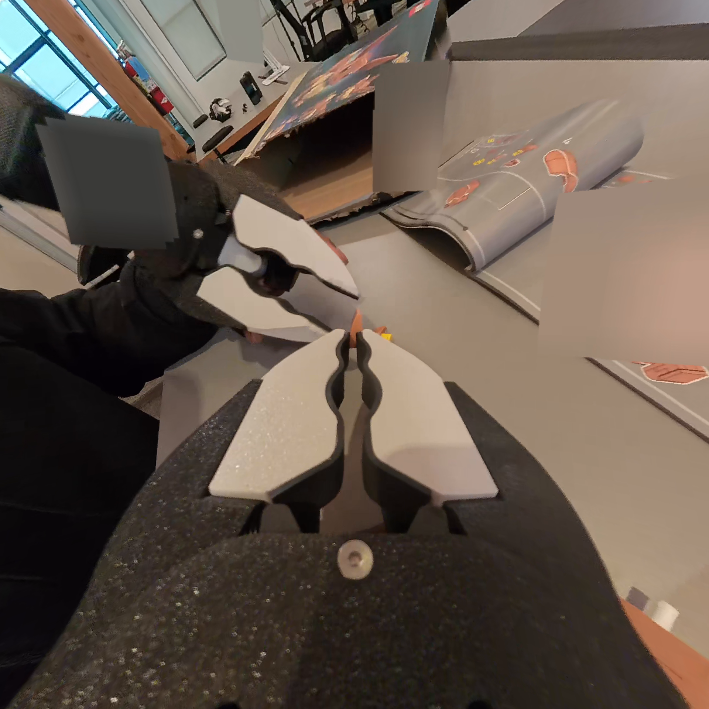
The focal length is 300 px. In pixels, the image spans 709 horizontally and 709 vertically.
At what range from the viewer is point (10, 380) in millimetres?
226

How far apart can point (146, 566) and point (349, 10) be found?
17.717ft

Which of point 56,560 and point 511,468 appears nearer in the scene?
point 511,468

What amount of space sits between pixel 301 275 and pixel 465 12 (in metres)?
0.643

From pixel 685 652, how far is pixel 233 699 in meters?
0.121

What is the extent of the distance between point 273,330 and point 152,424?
226 millimetres

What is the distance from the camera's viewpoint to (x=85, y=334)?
310mm

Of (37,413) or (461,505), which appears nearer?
(461,505)

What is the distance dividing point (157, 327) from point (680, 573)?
399 mm

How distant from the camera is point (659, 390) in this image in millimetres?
138

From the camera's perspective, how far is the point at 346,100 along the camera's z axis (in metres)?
0.332

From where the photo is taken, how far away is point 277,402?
86mm

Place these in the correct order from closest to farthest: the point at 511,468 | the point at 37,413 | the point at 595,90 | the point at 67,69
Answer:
1. the point at 511,468
2. the point at 37,413
3. the point at 595,90
4. the point at 67,69

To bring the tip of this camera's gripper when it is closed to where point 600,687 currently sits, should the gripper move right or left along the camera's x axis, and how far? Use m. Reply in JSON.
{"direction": "right", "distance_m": 0.032}

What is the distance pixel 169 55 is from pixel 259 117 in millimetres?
5719

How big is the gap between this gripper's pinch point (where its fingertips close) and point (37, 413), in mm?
261

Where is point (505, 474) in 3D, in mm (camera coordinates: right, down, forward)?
(35, 28, 68)

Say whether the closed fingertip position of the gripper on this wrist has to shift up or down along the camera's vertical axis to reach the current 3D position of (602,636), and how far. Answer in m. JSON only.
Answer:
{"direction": "down", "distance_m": 0.052}

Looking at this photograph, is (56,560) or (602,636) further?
(56,560)

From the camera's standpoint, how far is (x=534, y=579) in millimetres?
48

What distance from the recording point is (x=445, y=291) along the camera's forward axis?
0.230m

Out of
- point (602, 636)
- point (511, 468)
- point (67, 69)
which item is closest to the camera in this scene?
point (602, 636)

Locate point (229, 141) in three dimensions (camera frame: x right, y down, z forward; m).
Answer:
(-0.606, -1.028, 1.439)

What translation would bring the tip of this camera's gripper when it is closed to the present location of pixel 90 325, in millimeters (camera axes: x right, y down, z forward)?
(-277, -21, 169)

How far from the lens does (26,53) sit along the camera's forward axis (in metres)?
3.910

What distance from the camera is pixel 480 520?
0.195 feet

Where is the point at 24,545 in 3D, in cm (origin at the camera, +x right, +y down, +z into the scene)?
(-19.3, 11.2, 17.4)
